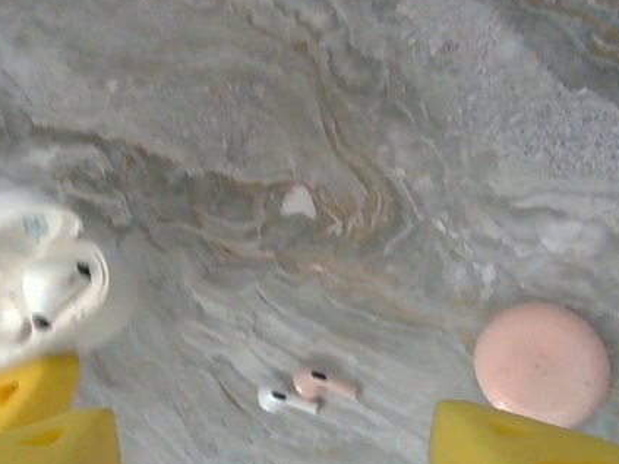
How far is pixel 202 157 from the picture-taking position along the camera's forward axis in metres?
0.35

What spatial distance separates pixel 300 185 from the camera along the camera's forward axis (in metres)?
0.31

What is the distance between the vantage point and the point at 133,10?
395mm

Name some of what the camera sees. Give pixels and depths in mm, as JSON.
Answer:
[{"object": "grey marbled table", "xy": [457, 84], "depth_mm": 281}, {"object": "round pink disc", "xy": [542, 362], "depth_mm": 229}, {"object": "pale pink earbud", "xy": [322, 382], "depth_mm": 278}, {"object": "loose white stemmed earbud", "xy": [278, 401], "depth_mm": 287}]

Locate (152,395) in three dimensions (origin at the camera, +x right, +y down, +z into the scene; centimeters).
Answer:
(-9.4, 9.8, 33.8)

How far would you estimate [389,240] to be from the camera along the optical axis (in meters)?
0.28

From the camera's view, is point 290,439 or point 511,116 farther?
point 290,439

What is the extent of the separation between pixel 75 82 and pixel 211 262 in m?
0.19

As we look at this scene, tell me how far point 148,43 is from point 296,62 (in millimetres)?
122

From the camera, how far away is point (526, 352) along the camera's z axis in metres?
0.23

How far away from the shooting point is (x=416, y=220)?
0.28 meters

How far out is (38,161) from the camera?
1.373ft

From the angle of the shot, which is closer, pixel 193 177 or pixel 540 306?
pixel 540 306

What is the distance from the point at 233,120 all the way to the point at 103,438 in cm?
27.3

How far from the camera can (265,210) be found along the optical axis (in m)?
0.32

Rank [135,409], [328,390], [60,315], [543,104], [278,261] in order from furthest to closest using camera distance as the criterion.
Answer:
[135,409]
[278,261]
[328,390]
[543,104]
[60,315]

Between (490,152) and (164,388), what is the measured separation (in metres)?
0.22

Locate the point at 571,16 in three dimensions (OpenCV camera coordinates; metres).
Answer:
(0.118, -0.097, 0.262)
